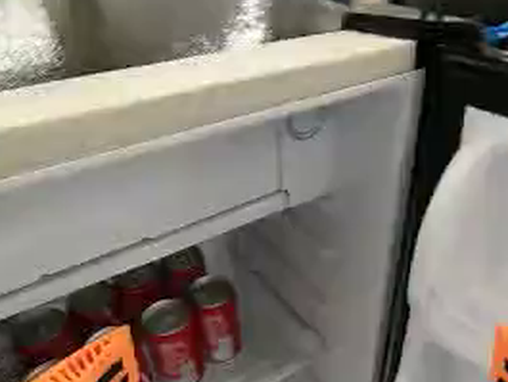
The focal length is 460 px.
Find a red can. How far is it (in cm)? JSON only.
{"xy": [215, 304], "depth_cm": 52.2}
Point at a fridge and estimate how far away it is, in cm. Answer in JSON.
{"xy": [441, 191], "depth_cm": 28.1}
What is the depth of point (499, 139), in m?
0.284
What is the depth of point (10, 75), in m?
0.232
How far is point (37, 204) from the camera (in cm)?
28.5
